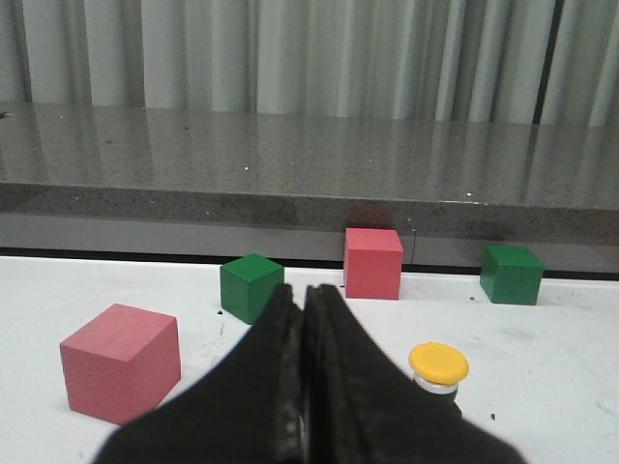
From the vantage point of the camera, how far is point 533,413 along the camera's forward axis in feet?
1.225

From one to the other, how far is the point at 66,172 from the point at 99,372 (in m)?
0.370

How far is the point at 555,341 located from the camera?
465 millimetres

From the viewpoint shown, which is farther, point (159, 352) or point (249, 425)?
point (159, 352)

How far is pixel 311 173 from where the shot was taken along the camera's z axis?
656 millimetres

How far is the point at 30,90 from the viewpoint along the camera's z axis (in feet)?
3.829

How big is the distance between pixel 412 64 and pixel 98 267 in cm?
83.0

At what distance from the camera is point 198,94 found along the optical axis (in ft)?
3.845

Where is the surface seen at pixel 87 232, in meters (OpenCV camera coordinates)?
(-0.278, 0.027, 0.596)

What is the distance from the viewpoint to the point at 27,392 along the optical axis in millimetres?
375

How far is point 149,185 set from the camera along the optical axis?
584 millimetres

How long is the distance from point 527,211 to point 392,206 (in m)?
0.156

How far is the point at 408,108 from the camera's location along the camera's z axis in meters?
1.157

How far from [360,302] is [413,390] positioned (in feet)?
1.498

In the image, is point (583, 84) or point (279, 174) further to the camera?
point (583, 84)

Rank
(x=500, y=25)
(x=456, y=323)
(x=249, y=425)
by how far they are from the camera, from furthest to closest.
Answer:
(x=500, y=25)
(x=456, y=323)
(x=249, y=425)

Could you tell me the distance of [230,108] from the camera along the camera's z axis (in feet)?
3.856

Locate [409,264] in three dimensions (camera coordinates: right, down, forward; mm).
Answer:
(125, 68, 598)

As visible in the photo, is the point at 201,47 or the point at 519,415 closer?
the point at 519,415

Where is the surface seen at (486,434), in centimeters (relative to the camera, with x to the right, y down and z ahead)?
(2.3, 2.9, 6.1)

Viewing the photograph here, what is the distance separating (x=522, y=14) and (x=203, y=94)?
0.762m

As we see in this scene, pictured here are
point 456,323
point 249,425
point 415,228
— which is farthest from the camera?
point 415,228

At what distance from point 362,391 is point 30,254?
65.1 cm
